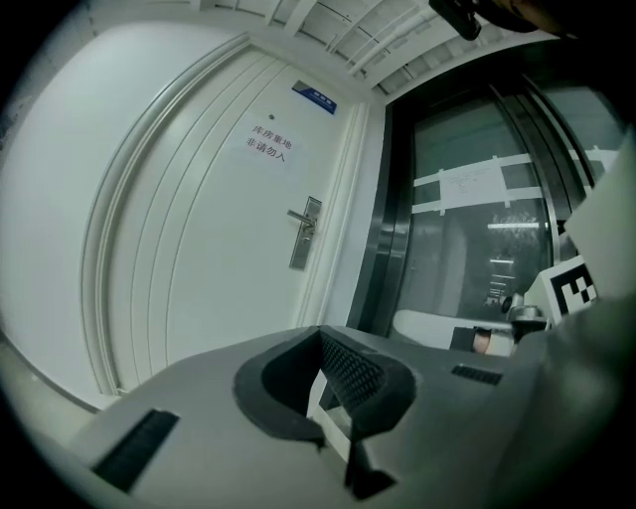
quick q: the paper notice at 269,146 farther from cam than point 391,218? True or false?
false
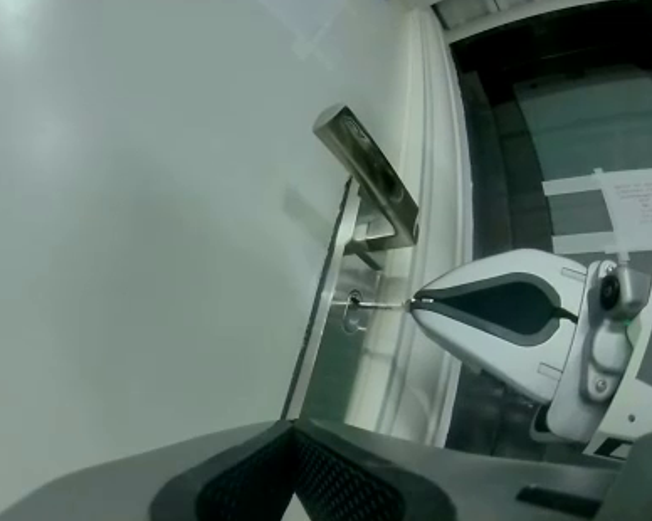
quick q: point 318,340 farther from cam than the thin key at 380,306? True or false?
false
